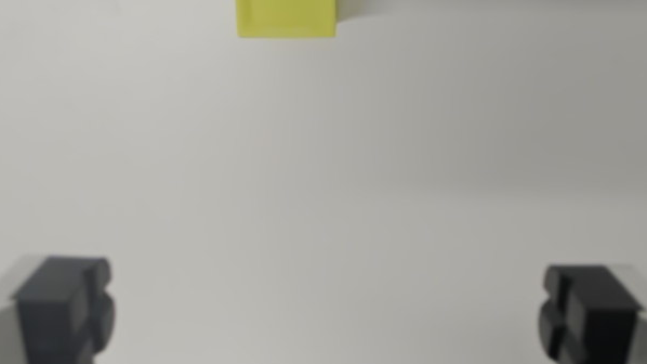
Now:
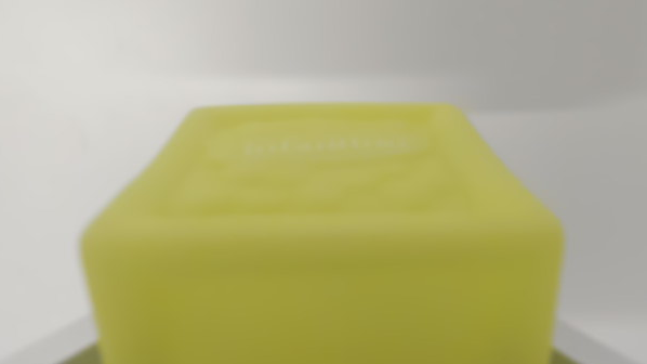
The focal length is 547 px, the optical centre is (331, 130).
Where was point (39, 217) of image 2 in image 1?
[83, 64]
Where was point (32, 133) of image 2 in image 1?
[81, 2]
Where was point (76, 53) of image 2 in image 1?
out of view
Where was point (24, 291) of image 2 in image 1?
[71, 121]
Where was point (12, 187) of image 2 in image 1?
[65, 42]
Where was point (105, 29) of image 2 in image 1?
out of view
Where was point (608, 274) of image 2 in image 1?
[484, 120]
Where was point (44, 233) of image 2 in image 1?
[87, 77]
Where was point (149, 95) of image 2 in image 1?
out of view
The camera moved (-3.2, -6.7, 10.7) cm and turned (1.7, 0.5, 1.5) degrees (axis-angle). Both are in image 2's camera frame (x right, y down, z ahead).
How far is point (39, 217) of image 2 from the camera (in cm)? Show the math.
Match in image 1: (83, 64)
Lens distortion: small
Without the rotation = (83, 64) rotated by (-1.7, -0.5, -1.5) degrees = (77, 87)
Disparity in y = 87 - 217 = -130 px
Pixels from centre = 87 - 130 = -43 px
Depth = (focal length * move down - pixels from centre * move ahead) / disparity = (547 * (-6.7) - (-43) * 10.7) / (-130) = (-3664.9 - (-460.1)) / (-130) = -3204.8 / (-130) = 24.7 cm
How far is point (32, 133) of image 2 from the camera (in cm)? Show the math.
Match in image 1: (81, 2)
Lens distortion: small
Without the rotation = (81, 2) rotated by (-1.7, -0.5, -1.5) degrees = (74, 25)
Disparity in y = 25 - 133 = -108 px
Pixels from centre = 25 - 130 = -105 px
Depth = (focal length * move down - pixels from centre * move ahead) / disparity = (547 * (-6.7) - (-105) * 10.7) / (-108) = (-3664.9 - (-1123.5)) / (-108) = -2541.4 / (-108) = 23.5 cm
